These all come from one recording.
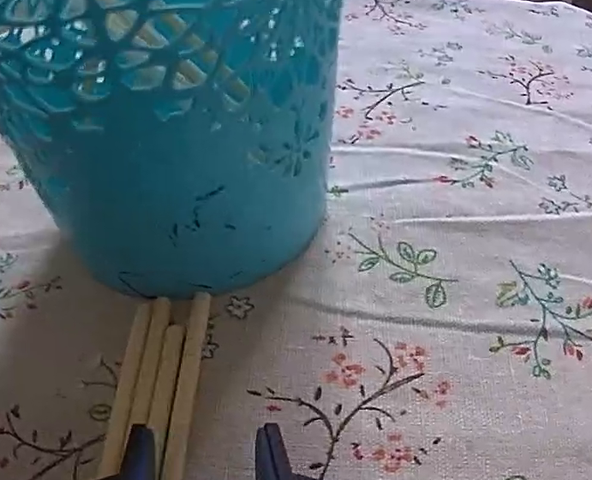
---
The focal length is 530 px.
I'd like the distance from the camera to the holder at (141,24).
10 cm.
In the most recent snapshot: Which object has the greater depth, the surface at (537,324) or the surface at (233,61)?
The surface at (537,324).
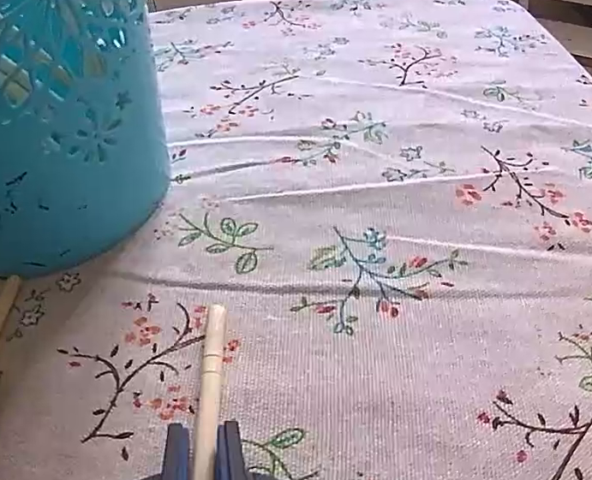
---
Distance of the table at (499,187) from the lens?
19 cm.
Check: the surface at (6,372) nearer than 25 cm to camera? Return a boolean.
True
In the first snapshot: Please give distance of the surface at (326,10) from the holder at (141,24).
5 cm.
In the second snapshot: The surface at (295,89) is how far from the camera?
26 cm.
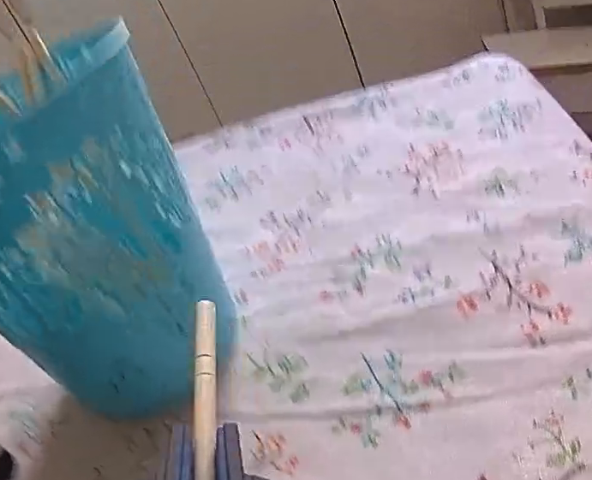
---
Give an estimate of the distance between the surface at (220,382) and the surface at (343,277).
8 cm.
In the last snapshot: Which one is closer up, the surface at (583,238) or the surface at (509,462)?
The surface at (509,462).
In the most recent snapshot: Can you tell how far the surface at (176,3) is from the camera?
114 cm.
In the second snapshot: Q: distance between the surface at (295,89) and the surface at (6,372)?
19 cm.
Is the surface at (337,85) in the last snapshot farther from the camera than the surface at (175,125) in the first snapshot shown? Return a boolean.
True
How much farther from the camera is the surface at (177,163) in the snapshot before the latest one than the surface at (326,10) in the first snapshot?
9 cm.
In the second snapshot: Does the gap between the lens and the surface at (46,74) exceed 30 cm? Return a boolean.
False
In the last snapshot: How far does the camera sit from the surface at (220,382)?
24 cm.
